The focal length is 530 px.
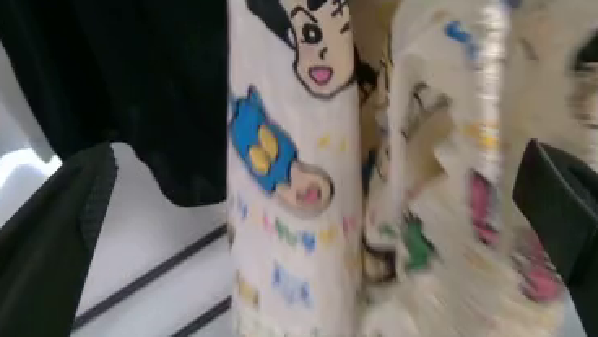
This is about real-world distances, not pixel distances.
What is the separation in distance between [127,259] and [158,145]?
1.352ft

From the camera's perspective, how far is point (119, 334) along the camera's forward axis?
926 millimetres

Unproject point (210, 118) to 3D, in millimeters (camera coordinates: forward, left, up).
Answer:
(659, 112, 63)

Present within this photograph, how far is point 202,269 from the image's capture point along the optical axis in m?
1.00

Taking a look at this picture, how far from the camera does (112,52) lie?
602 millimetres

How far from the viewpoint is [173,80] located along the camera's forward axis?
0.62 metres

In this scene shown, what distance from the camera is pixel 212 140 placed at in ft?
2.25

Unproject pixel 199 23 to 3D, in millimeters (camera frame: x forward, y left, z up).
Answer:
(566, 109, 156)

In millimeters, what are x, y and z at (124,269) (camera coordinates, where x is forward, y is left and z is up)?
(1007, 341, -197)

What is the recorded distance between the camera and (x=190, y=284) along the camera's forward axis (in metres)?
0.98

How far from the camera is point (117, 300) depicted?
3.161 ft

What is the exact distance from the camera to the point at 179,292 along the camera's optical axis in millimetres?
975

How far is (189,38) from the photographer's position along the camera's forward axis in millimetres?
578
